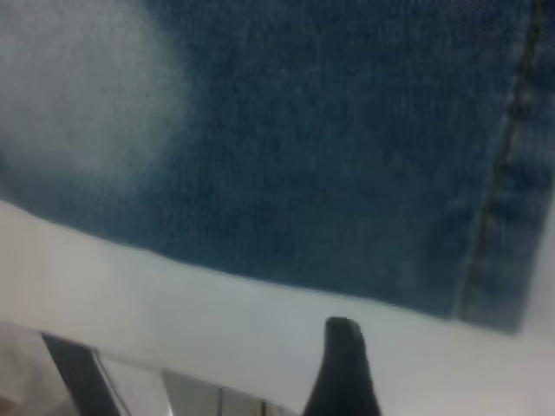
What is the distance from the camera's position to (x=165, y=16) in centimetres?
17.2

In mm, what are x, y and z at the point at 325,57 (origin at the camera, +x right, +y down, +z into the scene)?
(15, -45, 152)

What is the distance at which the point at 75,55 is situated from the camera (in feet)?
0.654

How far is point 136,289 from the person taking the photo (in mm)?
256

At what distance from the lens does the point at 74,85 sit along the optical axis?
206 mm

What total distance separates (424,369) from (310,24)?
121 millimetres

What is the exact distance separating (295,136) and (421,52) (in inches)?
1.80

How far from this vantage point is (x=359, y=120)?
0.505 ft

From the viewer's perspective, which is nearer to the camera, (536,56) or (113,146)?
(536,56)

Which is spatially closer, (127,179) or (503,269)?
(503,269)

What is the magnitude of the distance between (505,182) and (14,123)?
202 millimetres

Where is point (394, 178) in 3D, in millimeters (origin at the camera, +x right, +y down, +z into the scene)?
(36, -10, 156)

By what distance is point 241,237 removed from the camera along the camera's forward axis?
19.6 centimetres

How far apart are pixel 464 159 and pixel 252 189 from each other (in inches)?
2.82

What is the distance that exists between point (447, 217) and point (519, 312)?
0.035m

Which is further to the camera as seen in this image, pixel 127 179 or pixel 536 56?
pixel 127 179

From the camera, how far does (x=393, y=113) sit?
0.148 metres

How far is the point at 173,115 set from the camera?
18.7 cm

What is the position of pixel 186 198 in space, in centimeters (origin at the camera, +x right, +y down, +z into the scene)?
(-3.3, -0.5, 20.2)

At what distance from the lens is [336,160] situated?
0.163 meters
